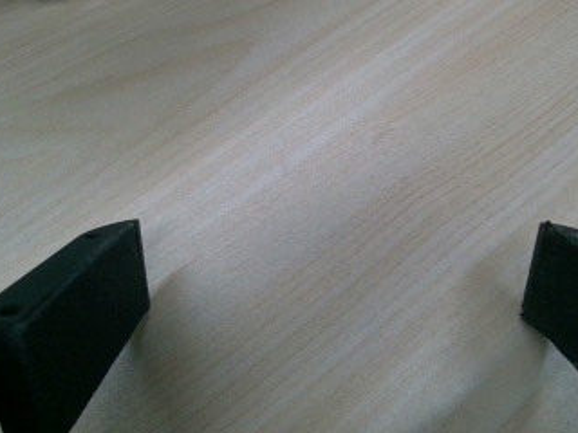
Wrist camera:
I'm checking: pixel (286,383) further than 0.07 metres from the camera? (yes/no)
yes
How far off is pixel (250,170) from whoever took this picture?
Looks like 12 centimetres.
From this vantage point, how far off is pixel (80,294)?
I'd say 7 centimetres.
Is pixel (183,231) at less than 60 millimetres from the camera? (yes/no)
no
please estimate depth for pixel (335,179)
Its depth is about 11 centimetres.
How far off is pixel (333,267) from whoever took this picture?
Estimated at 10 centimetres.
